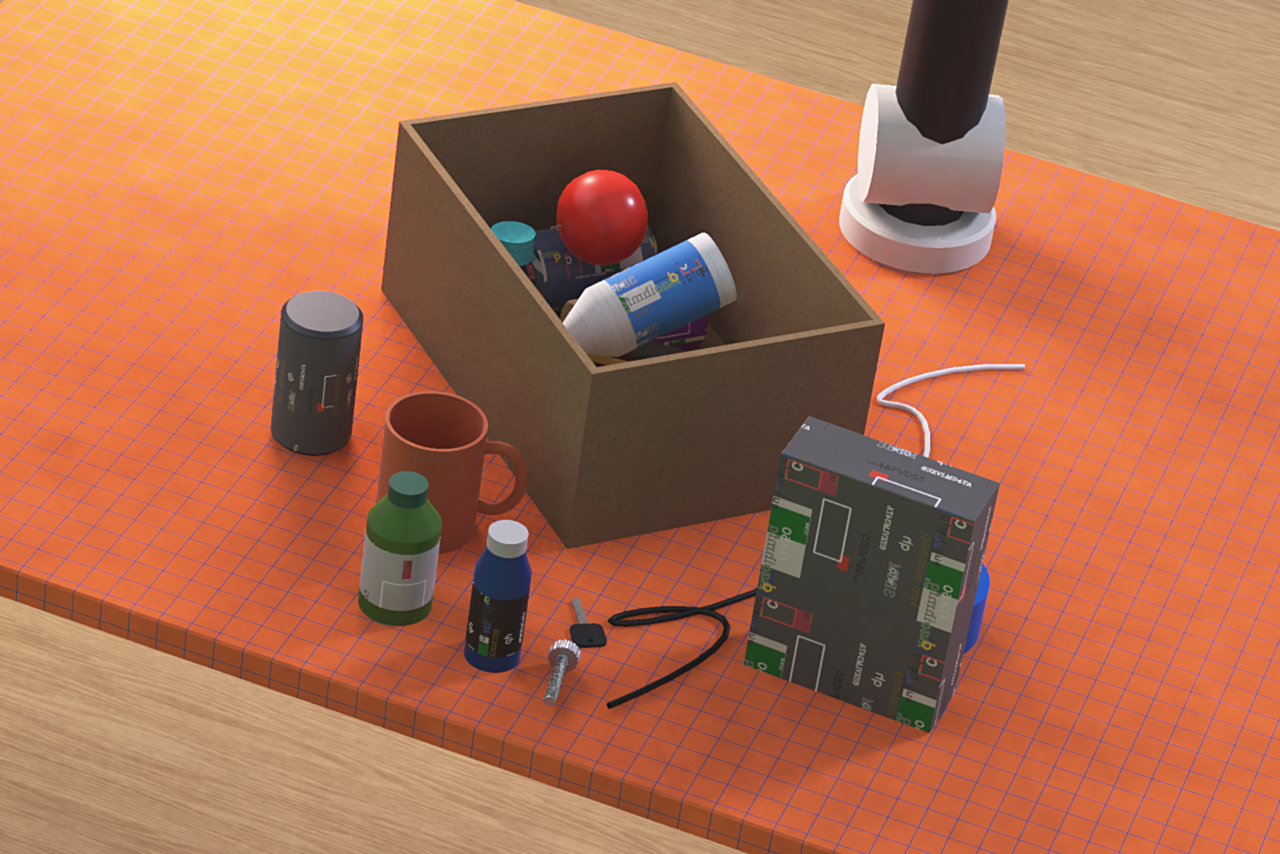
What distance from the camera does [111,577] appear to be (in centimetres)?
323.4

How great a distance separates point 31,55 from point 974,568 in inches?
45.48

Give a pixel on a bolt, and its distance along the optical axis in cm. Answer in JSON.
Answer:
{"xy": [561, 663], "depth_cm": 319.1}

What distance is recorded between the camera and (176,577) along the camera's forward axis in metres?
3.244

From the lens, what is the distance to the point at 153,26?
12.841ft

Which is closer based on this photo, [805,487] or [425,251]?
[805,487]

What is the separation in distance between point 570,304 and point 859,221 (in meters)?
0.337

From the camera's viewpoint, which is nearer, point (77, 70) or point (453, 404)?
point (453, 404)

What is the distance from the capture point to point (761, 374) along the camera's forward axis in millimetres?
3320

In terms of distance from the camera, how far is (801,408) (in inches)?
132.33

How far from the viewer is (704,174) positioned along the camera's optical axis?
11.741 feet

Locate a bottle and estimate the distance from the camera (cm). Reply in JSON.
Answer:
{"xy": [499, 600], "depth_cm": 315.7}

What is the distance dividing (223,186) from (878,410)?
62.2 cm

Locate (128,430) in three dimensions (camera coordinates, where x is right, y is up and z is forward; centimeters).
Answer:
(-41.3, -0.3, 339.2)

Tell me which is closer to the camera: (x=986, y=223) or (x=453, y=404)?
(x=453, y=404)

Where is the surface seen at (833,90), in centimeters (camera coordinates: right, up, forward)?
(26.7, 46.5, 580.8)

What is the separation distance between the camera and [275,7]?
3.970 meters

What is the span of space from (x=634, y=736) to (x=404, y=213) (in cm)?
58.7

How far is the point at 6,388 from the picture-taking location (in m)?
3.418
